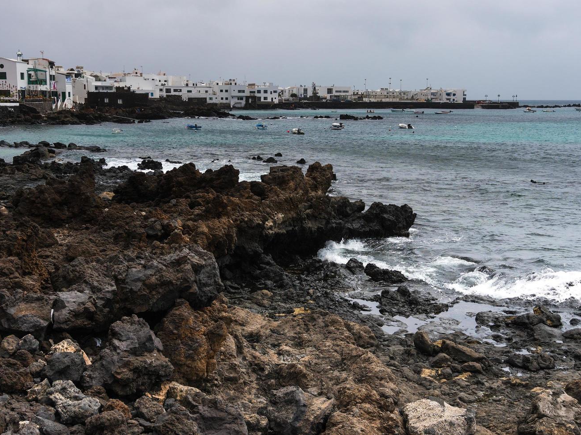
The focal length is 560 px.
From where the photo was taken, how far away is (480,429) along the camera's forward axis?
7.41m

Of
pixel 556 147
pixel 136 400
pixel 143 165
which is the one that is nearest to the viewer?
pixel 136 400

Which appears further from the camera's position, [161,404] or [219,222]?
[219,222]

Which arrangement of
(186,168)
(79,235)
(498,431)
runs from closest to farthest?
(498,431) → (79,235) → (186,168)

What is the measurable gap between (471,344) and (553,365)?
1574 millimetres

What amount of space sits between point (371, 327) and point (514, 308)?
439cm

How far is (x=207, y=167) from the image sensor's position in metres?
36.9

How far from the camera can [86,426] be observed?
5.73 m

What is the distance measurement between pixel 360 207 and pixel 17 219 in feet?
42.1

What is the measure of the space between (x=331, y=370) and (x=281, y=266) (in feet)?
28.4

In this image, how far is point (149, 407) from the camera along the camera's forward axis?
20.3 feet

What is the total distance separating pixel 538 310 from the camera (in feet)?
42.7

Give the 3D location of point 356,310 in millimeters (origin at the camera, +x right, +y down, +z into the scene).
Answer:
(1571, 2218, 13225)

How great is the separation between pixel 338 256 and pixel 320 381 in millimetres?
10310

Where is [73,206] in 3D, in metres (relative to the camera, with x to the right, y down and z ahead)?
(-5.65, -0.30, 14.72)

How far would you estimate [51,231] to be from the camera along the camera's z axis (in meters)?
12.9

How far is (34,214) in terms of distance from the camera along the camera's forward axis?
47.2ft

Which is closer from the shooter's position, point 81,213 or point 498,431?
point 498,431

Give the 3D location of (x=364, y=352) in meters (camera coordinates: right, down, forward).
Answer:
(1.15, 2.10, 8.67)

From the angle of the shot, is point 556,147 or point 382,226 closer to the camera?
point 382,226

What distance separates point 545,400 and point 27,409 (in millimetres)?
6486

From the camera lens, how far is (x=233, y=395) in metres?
7.35

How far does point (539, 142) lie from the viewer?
6522cm
